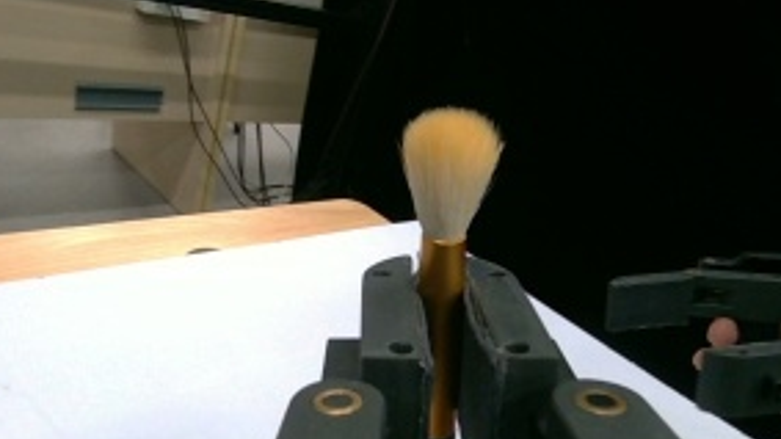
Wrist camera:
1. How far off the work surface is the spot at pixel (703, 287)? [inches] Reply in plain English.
Relative to the work surface, the height of the spot at pixel (703, 287) is 6.2 in.
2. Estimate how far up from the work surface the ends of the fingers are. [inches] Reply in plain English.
To bring its tips level with the work surface, the hand must descend 7.6 in.
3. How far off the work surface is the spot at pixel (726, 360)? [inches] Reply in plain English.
Measured up from the work surface, the spot at pixel (726, 360) is at 6.4 in.
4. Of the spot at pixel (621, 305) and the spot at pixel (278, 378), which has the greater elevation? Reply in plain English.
Of the spot at pixel (621, 305) and the spot at pixel (278, 378), the spot at pixel (621, 305) is higher.
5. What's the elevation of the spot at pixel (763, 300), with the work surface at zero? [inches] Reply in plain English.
The spot at pixel (763, 300) is 6.4 in above the work surface.
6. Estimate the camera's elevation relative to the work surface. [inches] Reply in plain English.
The lens's height over the work surface is 9.8 in.
